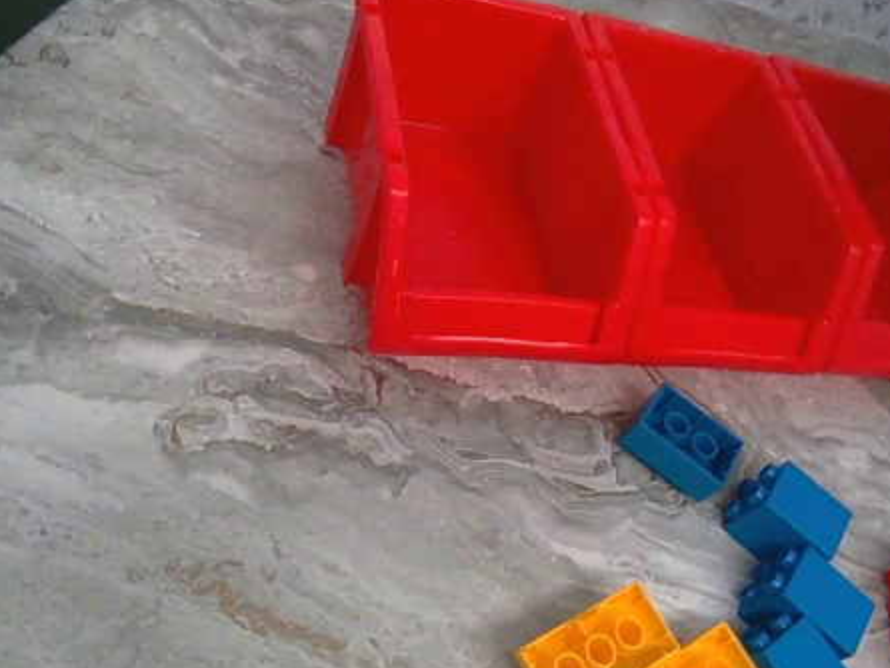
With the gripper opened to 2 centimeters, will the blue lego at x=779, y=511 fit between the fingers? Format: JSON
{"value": false}
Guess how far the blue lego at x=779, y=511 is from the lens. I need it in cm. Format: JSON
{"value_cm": 34.7}
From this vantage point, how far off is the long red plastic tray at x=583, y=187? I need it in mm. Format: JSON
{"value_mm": 372}
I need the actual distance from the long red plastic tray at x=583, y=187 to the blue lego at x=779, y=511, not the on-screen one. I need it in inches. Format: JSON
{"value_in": 6.9}
